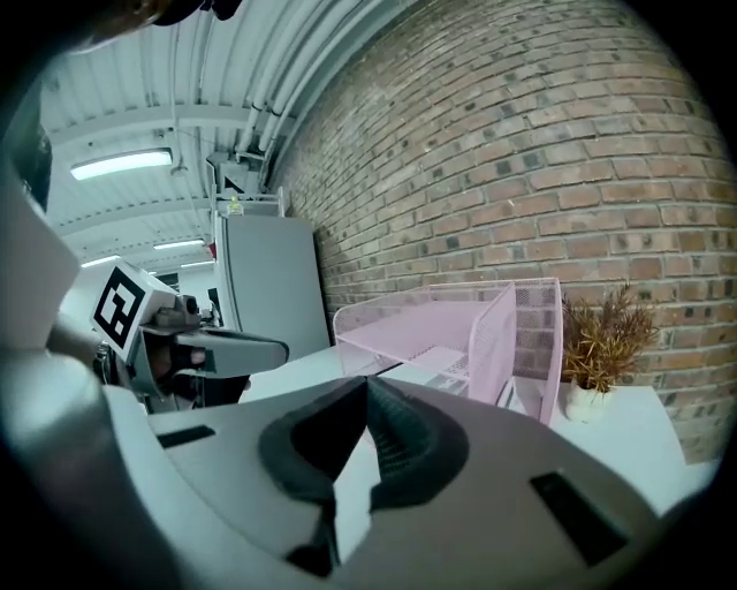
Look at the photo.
Work out how far the organizer @ (507, 335) is from the camera's viewpoint. [centimeters] 22.8
Estimate the distance between the camera and the spot at pixel (483, 150). [centimeters] 35.8
Of the two, the spot at pixel (237, 296) and the spot at pixel (447, 241), which is closest to the camera? spot at pixel (447, 241)
Need depth of the spot at pixel (455, 198) from the camera. [centimeters] 45.8
Is it the spot at pixel (418, 309) or the spot at pixel (356, 309) that's farther from the camera? spot at pixel (418, 309)
